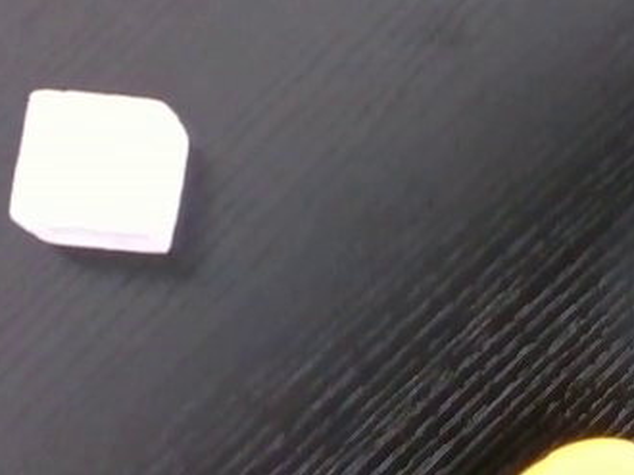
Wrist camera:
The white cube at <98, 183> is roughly 42 millimetres across.
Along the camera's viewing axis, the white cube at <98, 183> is 301 millimetres out.
